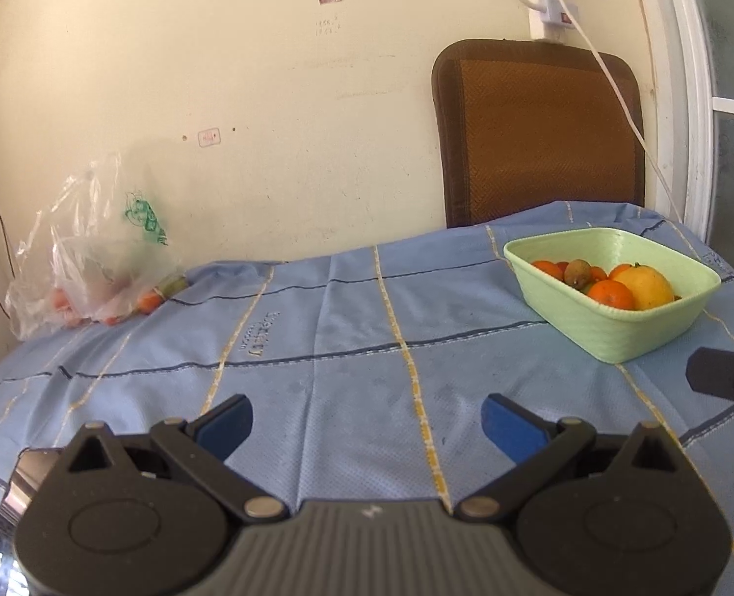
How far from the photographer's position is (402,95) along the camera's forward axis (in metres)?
0.440

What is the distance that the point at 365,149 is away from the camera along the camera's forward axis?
47.4 cm

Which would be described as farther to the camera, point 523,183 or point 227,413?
point 523,183

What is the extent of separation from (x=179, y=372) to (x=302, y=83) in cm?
38.8

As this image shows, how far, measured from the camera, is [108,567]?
0.109 feet

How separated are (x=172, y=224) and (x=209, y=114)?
17.6 cm

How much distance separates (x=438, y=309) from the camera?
1.106ft

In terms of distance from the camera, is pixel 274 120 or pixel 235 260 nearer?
pixel 274 120

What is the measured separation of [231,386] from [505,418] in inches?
8.75

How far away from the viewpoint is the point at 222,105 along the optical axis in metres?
0.430

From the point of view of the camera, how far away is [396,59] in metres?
0.417

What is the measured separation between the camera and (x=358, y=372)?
0.882ft

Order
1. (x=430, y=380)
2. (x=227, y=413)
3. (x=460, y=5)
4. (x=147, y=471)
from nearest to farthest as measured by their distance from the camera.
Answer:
(x=147, y=471) → (x=227, y=413) → (x=430, y=380) → (x=460, y=5)

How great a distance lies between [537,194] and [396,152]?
21.8 centimetres

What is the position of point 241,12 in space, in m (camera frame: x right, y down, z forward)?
(-0.174, -0.399, 0.370)

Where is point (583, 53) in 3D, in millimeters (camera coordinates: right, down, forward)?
(322, -373, 385)

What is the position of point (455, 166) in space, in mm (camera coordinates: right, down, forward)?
(120, -181, 471)

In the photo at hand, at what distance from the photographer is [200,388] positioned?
0.270 m

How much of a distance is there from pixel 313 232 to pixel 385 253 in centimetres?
11.1

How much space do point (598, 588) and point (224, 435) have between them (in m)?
0.109

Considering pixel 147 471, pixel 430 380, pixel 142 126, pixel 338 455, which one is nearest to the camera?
pixel 147 471

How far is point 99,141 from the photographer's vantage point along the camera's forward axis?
0.422 metres

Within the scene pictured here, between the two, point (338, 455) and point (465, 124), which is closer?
point (338, 455)
